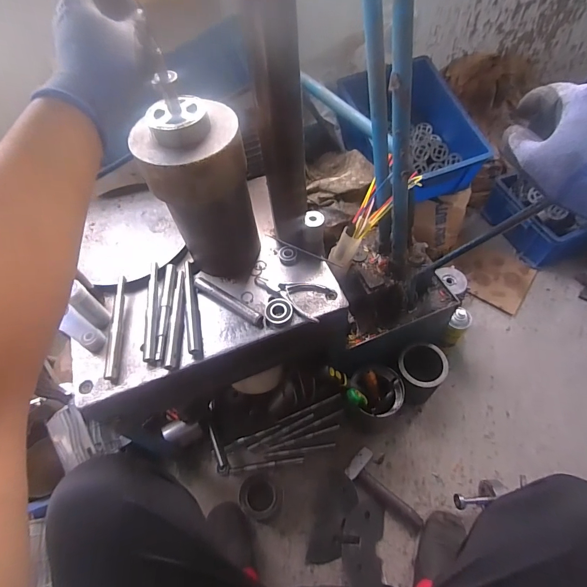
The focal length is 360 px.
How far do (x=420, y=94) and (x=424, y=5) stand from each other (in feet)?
0.773

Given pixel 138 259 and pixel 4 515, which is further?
pixel 138 259

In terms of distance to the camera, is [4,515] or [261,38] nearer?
[4,515]

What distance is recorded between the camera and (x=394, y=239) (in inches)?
27.08

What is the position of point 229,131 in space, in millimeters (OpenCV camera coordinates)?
(-84, -215, 482)

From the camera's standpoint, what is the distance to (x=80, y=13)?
0.323 m

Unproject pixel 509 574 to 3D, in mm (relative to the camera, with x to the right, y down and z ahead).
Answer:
(241, 314, 407)

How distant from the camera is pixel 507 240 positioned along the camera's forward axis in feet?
3.968

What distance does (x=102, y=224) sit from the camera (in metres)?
0.729

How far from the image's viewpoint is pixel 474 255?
121.1 centimetres

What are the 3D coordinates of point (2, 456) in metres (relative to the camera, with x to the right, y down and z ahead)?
(-0.173, 0.097, 0.216)

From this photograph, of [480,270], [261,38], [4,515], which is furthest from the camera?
[480,270]

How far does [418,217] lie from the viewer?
1097 millimetres

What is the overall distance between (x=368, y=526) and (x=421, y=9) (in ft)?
4.522

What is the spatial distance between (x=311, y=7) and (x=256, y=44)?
2.170 ft

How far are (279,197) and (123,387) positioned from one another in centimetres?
38.8

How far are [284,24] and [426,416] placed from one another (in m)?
0.875

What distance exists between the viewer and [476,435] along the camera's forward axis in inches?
35.14

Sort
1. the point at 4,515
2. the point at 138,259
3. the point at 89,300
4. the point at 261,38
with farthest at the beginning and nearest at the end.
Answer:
the point at 138,259 > the point at 89,300 > the point at 261,38 > the point at 4,515

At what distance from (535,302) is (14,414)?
1252 mm

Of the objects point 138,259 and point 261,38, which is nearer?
point 261,38

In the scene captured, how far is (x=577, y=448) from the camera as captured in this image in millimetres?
868

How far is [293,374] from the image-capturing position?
2.872 feet
